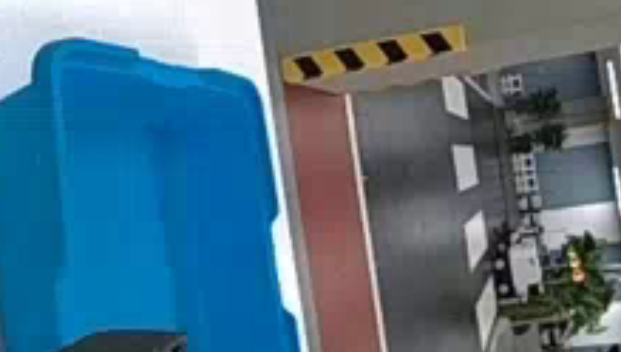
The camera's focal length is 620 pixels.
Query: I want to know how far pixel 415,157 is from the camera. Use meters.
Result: The camera is 5.094 meters from pixel 415,157.
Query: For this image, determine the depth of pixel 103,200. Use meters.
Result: It's 0.482 meters away.
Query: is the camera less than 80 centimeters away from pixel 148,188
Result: Yes.
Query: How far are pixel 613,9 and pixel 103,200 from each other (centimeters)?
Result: I'd say 221.1 centimeters.
